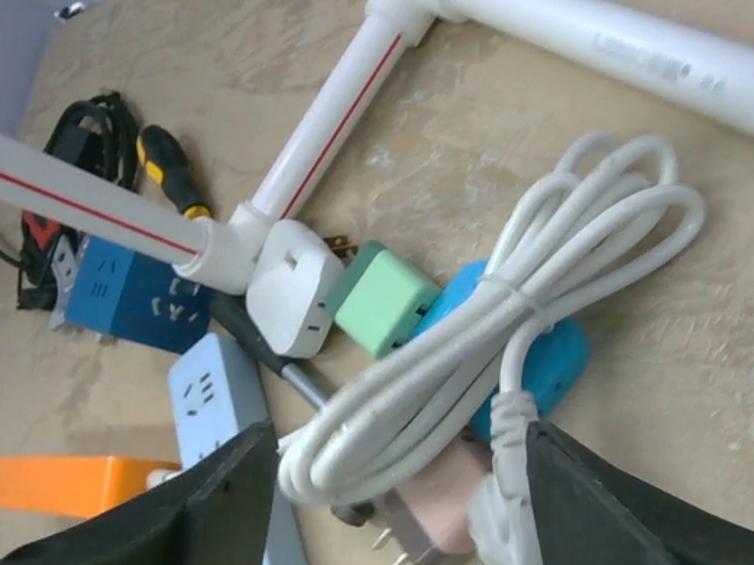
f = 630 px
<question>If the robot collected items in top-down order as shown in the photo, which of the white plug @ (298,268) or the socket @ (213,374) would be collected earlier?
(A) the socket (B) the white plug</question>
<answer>(B) the white plug</answer>
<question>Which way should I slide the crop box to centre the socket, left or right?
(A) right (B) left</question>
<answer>(B) left</answer>
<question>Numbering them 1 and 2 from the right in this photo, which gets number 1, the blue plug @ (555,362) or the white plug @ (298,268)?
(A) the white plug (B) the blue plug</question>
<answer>(B) the blue plug</answer>
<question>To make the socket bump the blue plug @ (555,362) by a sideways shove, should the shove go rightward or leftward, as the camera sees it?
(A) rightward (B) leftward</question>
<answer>(A) rightward</answer>
